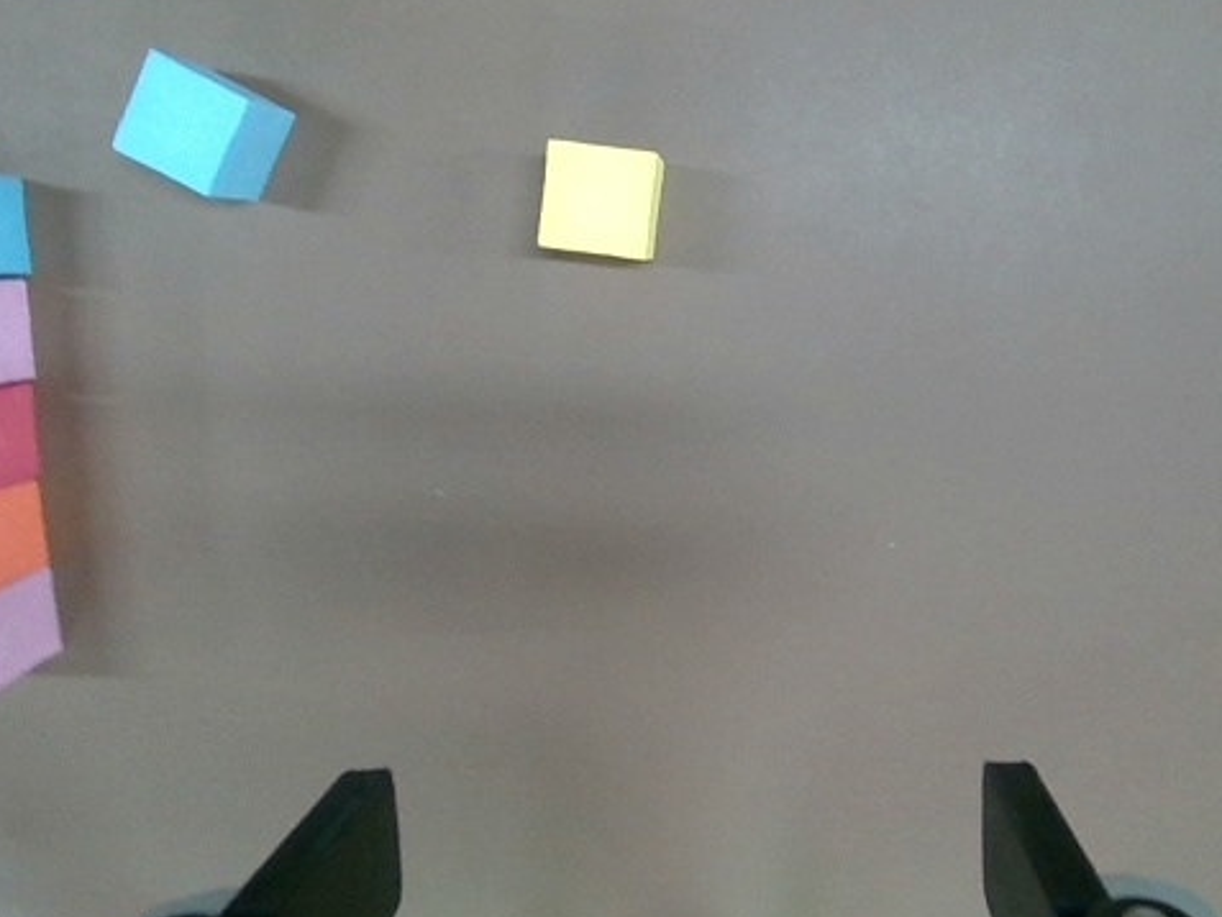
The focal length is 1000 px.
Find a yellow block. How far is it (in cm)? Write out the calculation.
Location: (600, 211)
Edges: (543, 193), (658, 207)
Span in pixels = √((658 − 543)² + (207 − 193)²) = 116 px
Actual span ≈ 6.5 cm
Distance = focal length × actual span / span in pixels = 1000 × 6.5 / 116 = 56.0 cm
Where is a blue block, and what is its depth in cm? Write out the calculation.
Location: (201, 129)
Edges: (177, 179), (227, 79)
Span in pixels = √((227 − 177)² + (179 − 79)²) = 112 px
Actual span ≈ 6.3 cm
Distance = focal length × actual span / span in pixels = 1000 × 6.3 / 112 = 56.2 cm
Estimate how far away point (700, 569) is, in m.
0.658
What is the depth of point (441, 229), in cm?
61.8
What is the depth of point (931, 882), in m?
0.699
